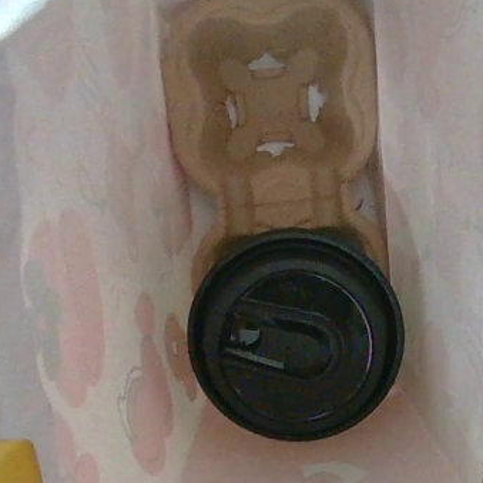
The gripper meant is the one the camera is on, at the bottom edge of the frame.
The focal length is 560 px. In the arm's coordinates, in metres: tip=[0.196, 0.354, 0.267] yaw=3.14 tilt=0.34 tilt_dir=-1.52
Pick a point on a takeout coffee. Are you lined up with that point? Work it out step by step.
Takeout coffee: pixel (297, 334)
Going straight down, the gripper lands at: (267, 315)
Gap right in the picture ≈ 0.012 m
Gap up in the picture ≈ -0.007 m
Picture right, in the arm's axes = (cos(yaw), sin(yaw)) = (cos(3.14), sin(3.14)) = (-1.000, 0.002)
Picture up, in the arm's axes = (-sin(yaw), cos(yaw)) = (-0.002, -1.000)
Move = gap right * picture right + gap up * picture up = 0.012 * (-1.000, 0.002) + (-0.007) * (-0.002, -1.000) = (-0.012, 0.007) m
Target = tip + move = (0.196, 0.354) + (-0.012, 0.007) = (0.184, 0.361) m
Distance to move = sqrt((-0.012)^2 + 0.007^2) = 0.014 m
Lined up (within 0.02 m)? 0.014 < 0.02, so yes
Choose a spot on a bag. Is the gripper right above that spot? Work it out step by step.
Bag: pixel (94, 298)
Going straight down, the gripper lands at: (267, 315)
Gap right in the picture ≈ -0.051 m
Gap up in the picture ≈ 0.016 m
Picture right, in the arm's axes = (cos(yaw), sin(yaw)) = (cos(3.14), sin(3.14)) = (-1.000, 0.002)
Picture up, in the arm's axes = (-sin(yaw), cos(yaw)) = (-0.002, -1.000)
Move = gap right * picture right + gap up * picture up = -0.051 * (-1.000, 0.002) + 0.016 * (-0.002, -1.000) = (0.051, -0.016) m
Target = tip + move = (0.196, 0.354) + (0.051, -0.016) = (0.247, 0.338) m
Distance to move = sqrt(0.051^2 + (-0.016)^2) = 0.053 m
Lined up (within 0.02 m)? 0.053 >= 0.02, so no
